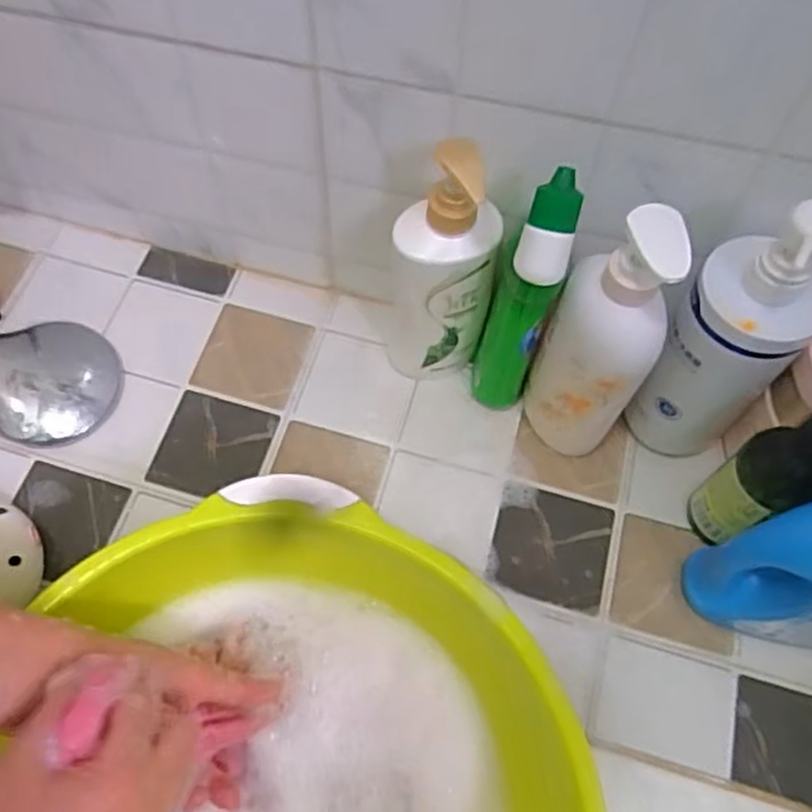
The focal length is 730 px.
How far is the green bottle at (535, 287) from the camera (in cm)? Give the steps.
Opposite edges: (573, 168), (485, 406)
Real size: about 19.4 cm
Size in the image = sqrt((573 - 485)^2 + (406 - 168)^2) = 254 px
Depth = focal length * real size / size in the image = 730 * 19.4 / 254 = 55.8 cm
